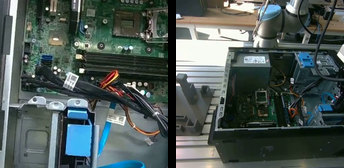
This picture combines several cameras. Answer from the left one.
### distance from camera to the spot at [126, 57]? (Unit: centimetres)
32.4 cm

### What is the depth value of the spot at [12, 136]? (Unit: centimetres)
28.8 cm

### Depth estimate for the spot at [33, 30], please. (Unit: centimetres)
31.5 cm

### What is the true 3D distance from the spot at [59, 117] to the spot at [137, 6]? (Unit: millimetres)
246 mm

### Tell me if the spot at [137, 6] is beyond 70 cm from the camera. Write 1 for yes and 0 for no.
0

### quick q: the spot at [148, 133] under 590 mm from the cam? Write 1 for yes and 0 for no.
1

